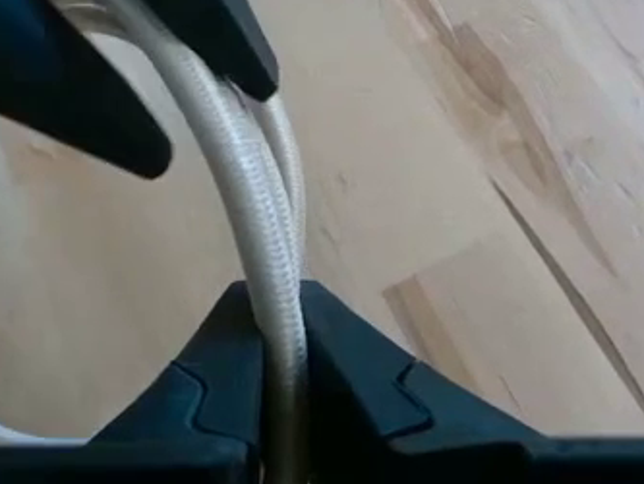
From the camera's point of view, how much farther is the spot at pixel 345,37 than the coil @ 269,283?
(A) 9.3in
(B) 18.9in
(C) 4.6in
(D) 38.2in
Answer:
C
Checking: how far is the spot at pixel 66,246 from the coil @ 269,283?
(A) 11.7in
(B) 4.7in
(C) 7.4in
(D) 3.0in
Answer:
B
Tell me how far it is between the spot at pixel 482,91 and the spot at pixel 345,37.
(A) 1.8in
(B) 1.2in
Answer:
A
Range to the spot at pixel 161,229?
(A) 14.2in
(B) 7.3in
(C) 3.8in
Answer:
B
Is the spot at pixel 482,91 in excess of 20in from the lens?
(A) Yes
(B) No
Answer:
B
